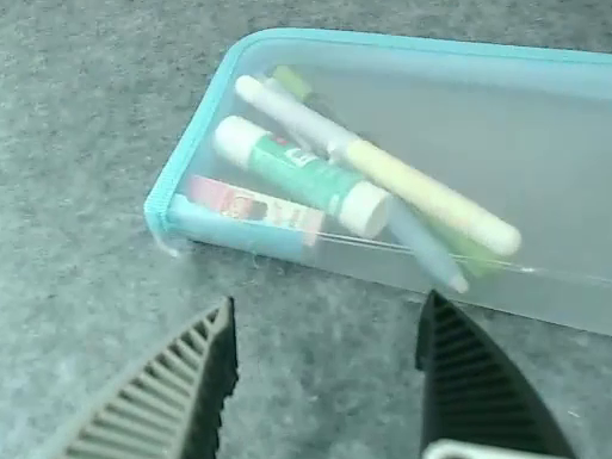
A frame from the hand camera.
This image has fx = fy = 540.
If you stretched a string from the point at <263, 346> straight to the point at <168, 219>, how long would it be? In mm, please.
62
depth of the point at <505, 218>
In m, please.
0.200
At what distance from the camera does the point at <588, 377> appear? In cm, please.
17.3
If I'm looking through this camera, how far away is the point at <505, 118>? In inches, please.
8.8
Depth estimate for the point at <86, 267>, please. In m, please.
0.214
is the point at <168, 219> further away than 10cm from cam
Yes.
